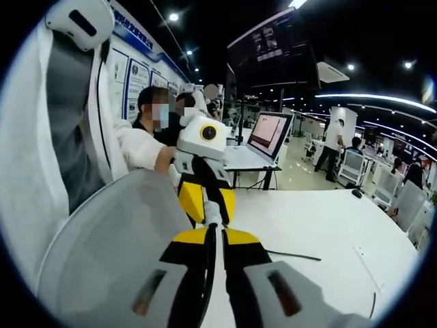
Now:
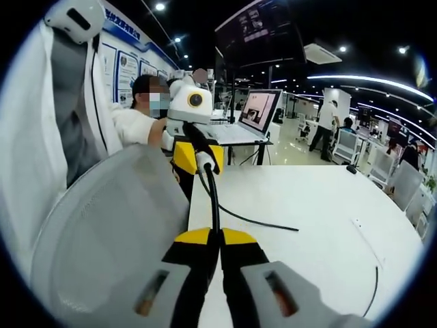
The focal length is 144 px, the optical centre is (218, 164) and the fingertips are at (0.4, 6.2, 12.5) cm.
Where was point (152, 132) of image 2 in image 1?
[159, 159]
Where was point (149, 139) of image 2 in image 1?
[155, 165]
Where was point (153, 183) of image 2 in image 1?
[158, 209]
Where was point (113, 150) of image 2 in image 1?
[117, 173]
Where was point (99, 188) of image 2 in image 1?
[102, 215]
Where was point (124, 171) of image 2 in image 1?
[129, 196]
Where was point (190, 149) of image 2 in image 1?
[197, 193]
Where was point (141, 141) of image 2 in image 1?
[147, 167]
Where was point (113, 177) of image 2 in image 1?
[116, 203]
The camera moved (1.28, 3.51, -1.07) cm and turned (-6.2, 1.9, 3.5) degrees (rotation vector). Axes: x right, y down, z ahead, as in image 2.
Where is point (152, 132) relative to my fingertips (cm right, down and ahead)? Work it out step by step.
Match in image 1: (159, 159)
Lens distortion: too large to triangulate
Estimated depth ≈ 29.0 cm
Right of the camera ≈ -14.6 cm
Down from the camera ≈ -7.1 cm
Offset = (right, down, depth) − fingertips = (-14.6, -7.1, 29.0) − (0.4, 6.2, 12.5) = (-15.0, -13.3, 16.5) cm
Would the fingertips close on that exact spot? no
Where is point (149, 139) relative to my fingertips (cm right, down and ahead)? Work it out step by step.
Match in image 1: (155, 165)
Lens distortion: too large to triangulate
Estimated depth ≈ 29.5 cm
Right of the camera ≈ -15.6 cm
Down from the camera ≈ -5.8 cm
Offset = (right, down, depth) − fingertips = (-15.6, -5.8, 29.5) − (0.4, 6.2, 12.5) = (-16.0, -12.0, 17.0) cm
Would the fingertips close on that exact spot? no
